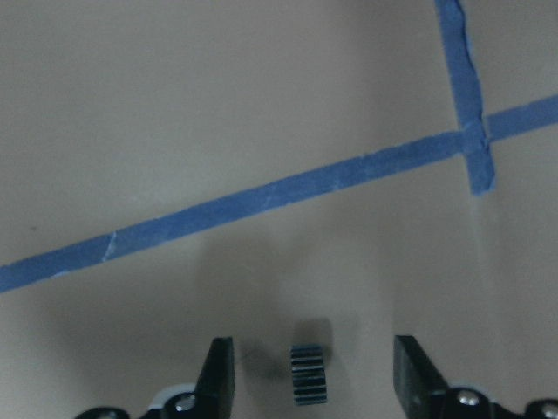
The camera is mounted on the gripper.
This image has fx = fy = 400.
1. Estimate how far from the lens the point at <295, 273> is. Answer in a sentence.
From the viewpoint of this photo, the point at <295, 273> is 6 inches away.
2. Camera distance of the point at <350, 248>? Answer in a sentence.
The image puts the point at <350, 248> at a depth of 6 inches.
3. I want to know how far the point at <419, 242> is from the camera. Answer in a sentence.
From the viewpoint of this photo, the point at <419, 242> is 6 inches away.
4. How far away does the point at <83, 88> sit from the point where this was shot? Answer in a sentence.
The distance between the lens and the point at <83, 88> is 5 inches.
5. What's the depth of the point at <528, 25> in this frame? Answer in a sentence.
From the lens, the point at <528, 25> is about 5 inches away.
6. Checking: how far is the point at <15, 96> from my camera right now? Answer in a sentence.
The point at <15, 96> has a depth from the camera of 5 inches.
